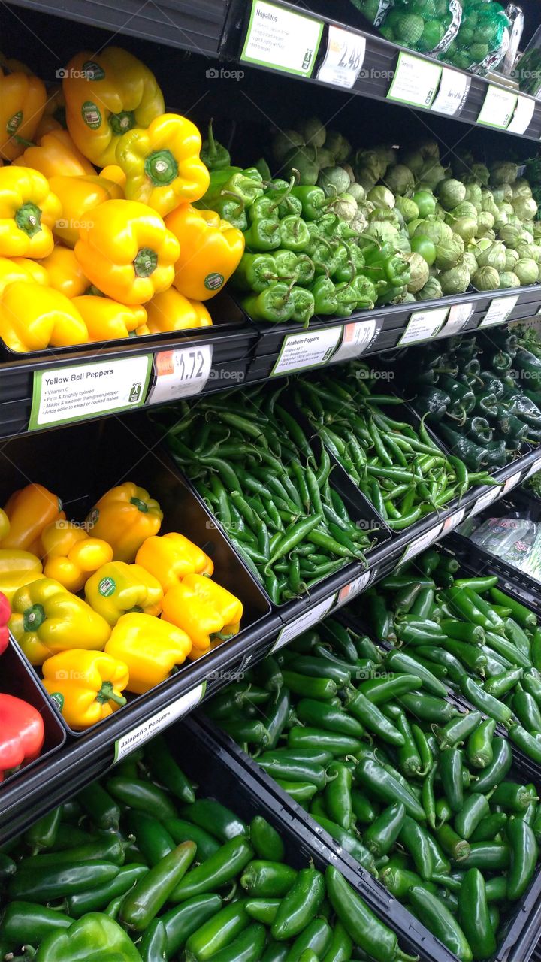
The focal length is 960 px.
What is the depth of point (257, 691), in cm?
102.1
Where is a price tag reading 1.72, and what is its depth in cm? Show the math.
Position in the image: (181, 373)
Edges: (148, 399), (211, 349)
Size in pixels = √((211 − 148)² + (399 − 349)²) = 80 px
Real size ≈ 5.8 cm
Depth = focal length × real size / size in pixels = 960 × 5.8 / 80 = 69.6 cm
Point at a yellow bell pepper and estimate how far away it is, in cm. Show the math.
Position in the image: (108, 100)
Edges: (89, 158), (123, 50)
Size in pixels = √((123 − 89)² + (158 − 50)²) = 113 px
Real size ≈ 8.9 cm
Depth = focal length × real size / size in pixels = 960 × 8.9 / 113 = 75.6 cm
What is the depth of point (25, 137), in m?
0.757
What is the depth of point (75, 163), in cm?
75.3
